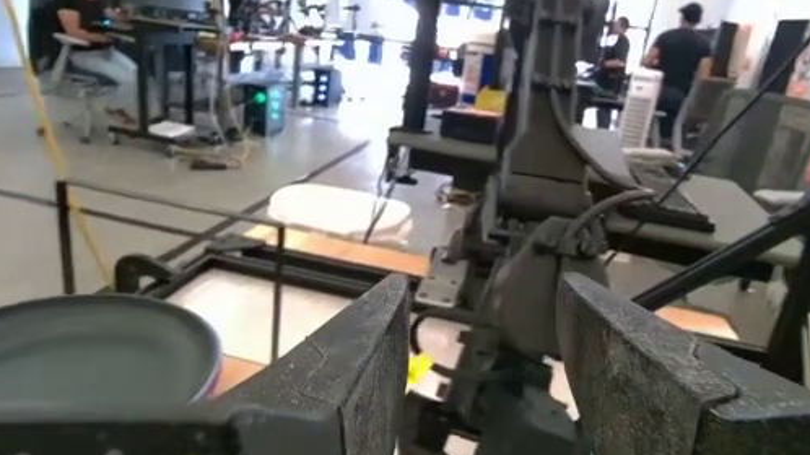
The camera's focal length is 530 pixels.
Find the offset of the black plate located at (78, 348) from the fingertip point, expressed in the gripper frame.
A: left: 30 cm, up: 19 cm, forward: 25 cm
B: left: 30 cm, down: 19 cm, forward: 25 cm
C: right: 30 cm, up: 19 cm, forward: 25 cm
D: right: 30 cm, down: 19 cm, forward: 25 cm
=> B
